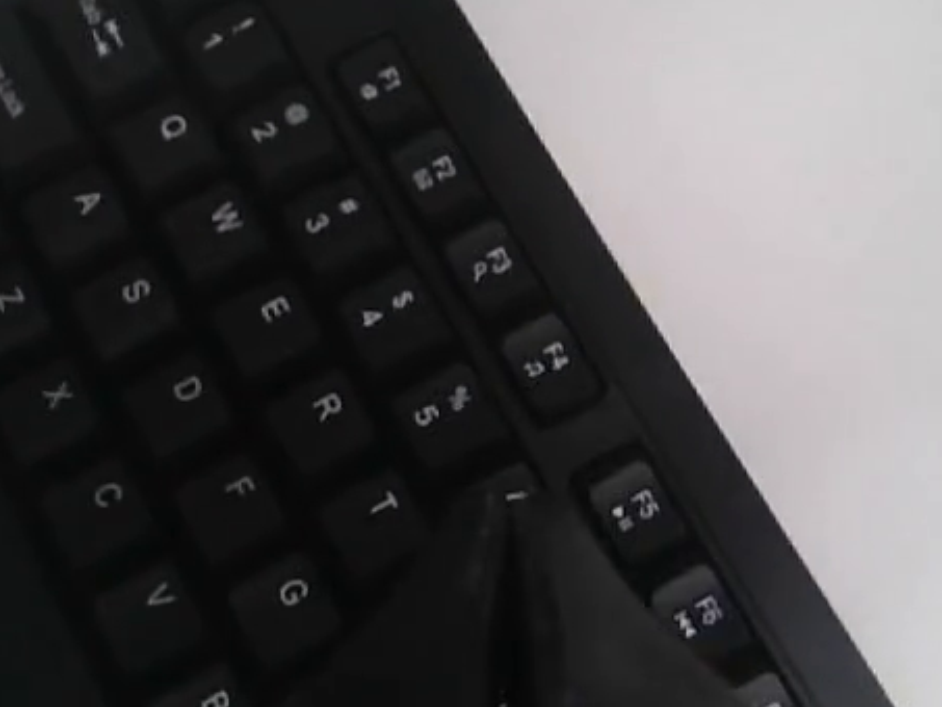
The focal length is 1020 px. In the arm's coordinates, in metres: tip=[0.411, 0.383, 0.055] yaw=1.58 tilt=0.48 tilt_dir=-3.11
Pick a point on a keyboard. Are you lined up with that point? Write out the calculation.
Keyboard: at (219, 271)
Spot straight below the gripper: (499, 577)
Gap right in the picture ≈ -0.049 m
Gap up in the picture ≈ 0.049 m
Picture right, in the arm's axes = (cos(yaw), sin(yaw)) = (cos(1.58), sin(1.58)) = (-0.009, 1.000)
Picture up, in the arm's axes = (-sin(yaw), cos(yaw)) = (-1.000, -0.009)
Move = gap right × picture right + gap up × picture up = -0.049 × (-0.009, 1.000) + 0.049 × (-1.000, -0.009) = (-0.049, -0.049) m
New position = tip + move = (0.411, 0.383) + (-0.049, -0.049) = (0.362, 0.334) m
Length of the move = √((-0.049)² + (-0.049)²) = 0.069 m
Lined up (within 0.02 m)? 0.069 ≥ 0.02, so no
